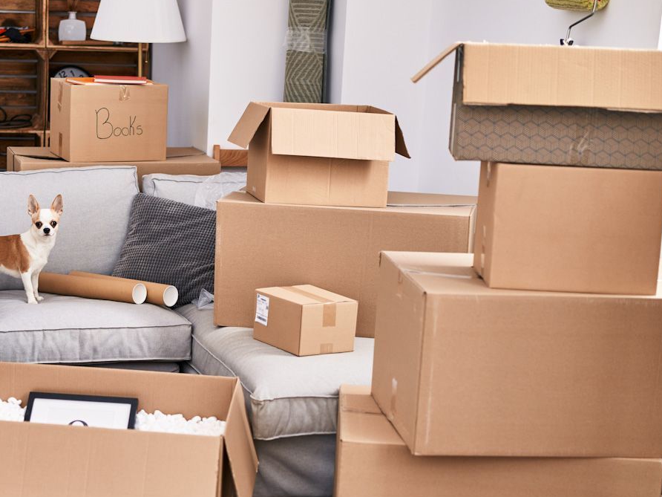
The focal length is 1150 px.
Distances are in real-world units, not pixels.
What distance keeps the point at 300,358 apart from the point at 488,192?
834 millimetres

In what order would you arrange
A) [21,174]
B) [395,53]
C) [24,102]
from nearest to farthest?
1. [21,174]
2. [395,53]
3. [24,102]

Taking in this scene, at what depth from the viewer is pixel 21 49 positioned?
5775 mm

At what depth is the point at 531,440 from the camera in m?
2.46

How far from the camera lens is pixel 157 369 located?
345 cm

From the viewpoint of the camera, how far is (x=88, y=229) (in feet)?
12.4

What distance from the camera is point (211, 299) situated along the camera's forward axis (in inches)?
143

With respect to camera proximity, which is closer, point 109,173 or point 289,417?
point 289,417

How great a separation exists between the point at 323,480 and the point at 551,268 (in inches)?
38.6

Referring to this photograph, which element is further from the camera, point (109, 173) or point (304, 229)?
point (109, 173)

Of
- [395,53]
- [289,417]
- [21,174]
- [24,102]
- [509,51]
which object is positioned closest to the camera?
[509,51]

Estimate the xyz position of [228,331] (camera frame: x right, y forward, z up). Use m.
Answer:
(-0.30, 3.29, -0.24)

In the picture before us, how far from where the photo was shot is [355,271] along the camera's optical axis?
131 inches

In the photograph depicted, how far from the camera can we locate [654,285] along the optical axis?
96.8 inches

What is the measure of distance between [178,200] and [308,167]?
0.78 meters

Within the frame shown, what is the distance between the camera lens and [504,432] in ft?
8.01

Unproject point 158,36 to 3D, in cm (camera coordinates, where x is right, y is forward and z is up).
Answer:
(-74, 494, 92)

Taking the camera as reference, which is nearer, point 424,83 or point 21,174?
point 21,174

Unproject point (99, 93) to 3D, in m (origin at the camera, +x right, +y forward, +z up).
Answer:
(-0.88, 4.31, 0.59)

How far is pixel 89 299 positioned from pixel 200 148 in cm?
163

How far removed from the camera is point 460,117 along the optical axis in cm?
234

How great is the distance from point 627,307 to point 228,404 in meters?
1.01

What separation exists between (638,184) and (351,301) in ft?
3.14
